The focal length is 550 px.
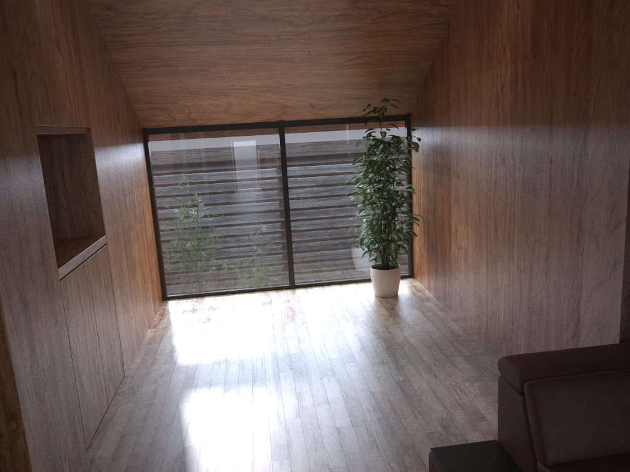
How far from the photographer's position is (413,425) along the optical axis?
2.72 m

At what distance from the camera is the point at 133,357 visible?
148 inches

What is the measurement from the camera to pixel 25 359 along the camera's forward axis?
2.07 meters

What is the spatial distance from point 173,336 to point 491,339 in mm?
2291

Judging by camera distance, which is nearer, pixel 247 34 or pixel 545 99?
pixel 545 99

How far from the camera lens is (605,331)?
2.39m

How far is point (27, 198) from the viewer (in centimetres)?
220

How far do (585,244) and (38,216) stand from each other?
2403 mm

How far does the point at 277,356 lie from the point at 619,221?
224 centimetres

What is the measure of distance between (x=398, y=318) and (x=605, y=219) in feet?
6.93

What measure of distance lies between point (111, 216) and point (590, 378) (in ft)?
9.27

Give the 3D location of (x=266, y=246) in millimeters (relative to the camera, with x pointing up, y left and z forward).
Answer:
(-65, 539, 5084)

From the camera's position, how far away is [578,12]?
7.85ft

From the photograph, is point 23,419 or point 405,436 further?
point 405,436

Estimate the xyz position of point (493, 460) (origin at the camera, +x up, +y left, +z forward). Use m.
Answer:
(-0.86, -0.66, 2.11)

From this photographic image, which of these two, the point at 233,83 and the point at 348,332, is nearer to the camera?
the point at 348,332

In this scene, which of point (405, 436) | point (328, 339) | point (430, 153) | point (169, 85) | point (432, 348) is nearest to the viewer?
point (405, 436)

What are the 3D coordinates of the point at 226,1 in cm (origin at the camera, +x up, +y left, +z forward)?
(151, 62, 347)

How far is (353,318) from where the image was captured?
4.29 m

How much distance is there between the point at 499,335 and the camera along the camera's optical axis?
3469 millimetres

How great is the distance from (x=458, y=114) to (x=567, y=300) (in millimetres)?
1686

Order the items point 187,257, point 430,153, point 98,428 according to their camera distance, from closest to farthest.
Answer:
point 98,428
point 430,153
point 187,257

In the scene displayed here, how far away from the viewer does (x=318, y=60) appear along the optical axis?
4128mm
